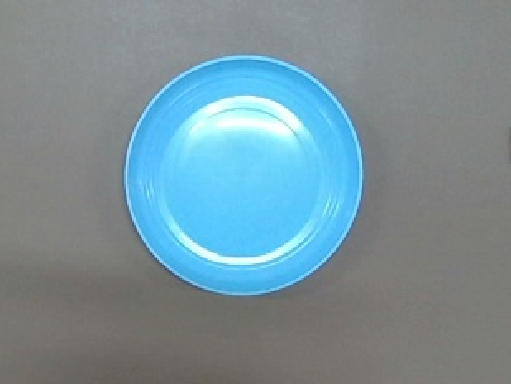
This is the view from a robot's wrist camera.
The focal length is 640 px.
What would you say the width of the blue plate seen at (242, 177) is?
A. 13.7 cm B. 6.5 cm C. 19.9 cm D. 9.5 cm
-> C
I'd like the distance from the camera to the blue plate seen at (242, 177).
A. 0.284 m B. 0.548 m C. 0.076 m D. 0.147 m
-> B
